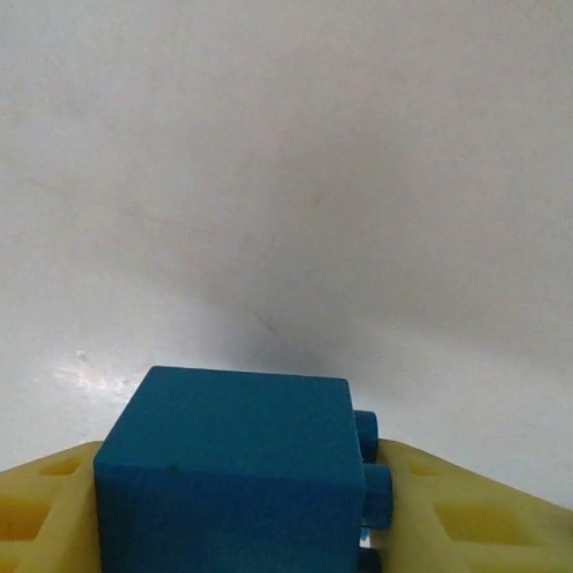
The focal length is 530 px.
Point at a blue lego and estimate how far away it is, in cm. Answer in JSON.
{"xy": [236, 490], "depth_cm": 7.3}
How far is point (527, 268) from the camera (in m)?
0.118
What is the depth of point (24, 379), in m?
0.149
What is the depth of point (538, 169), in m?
0.113
